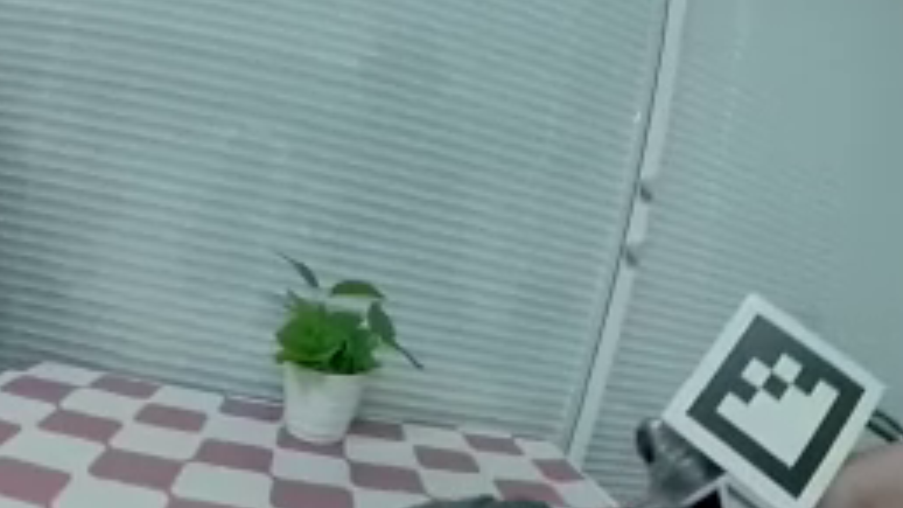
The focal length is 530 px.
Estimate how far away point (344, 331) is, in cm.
66.1
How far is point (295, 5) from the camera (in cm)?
70.3
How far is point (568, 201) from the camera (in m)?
0.803
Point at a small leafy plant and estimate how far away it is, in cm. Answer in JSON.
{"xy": [337, 327], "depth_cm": 66.0}
